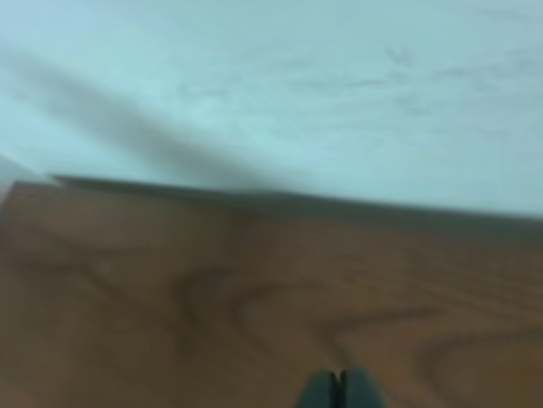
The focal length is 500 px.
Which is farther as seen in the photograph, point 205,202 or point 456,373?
point 205,202

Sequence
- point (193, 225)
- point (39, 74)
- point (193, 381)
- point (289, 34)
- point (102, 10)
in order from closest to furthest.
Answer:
point (289, 34) < point (102, 10) < point (193, 381) < point (39, 74) < point (193, 225)

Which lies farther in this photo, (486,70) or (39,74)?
(39,74)

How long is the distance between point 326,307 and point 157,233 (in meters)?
0.267

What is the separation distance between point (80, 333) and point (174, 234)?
165mm

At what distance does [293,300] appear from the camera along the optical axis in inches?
17.87

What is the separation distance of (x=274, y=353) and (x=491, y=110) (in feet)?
0.901

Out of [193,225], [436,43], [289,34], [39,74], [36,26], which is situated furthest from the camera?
[193,225]

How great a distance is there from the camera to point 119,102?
1.626 ft

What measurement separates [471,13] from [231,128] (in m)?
0.256

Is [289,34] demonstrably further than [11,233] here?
No

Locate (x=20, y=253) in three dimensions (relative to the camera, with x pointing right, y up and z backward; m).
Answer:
(-0.373, -0.075, -0.794)

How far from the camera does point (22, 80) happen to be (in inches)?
21.73

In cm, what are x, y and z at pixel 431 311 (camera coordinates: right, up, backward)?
(12.3, -8.3, -37.0)

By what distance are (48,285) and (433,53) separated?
62.0 cm

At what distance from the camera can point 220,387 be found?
45.8cm

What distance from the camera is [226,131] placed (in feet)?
1.506

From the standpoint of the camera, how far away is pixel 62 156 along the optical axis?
749 mm

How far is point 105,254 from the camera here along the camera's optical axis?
66.1cm

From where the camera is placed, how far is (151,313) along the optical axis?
559 millimetres

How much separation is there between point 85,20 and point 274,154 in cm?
18.0

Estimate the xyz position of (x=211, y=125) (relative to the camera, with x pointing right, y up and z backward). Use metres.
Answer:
(-0.052, 0.070, -0.458)

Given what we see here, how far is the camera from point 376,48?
0.280 metres
